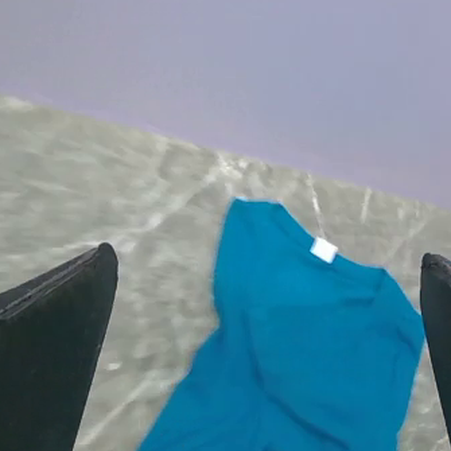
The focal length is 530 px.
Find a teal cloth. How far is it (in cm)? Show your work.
Pixel: (282, 422)
Opposite edges: (193, 361), (395, 442)
Size in pixels = √((395 - 193)² + (442 - 361)²) = 218 px
Actual size ≈ 22.1 cm
Depth = focal length × actual size / size in pixels = 530 × 22.1 / 218 = 53.7 cm
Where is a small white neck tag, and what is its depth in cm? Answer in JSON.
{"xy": [323, 249], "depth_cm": 62.7}
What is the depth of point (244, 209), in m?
0.611
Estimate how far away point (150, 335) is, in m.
0.491
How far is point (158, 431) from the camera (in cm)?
44.5
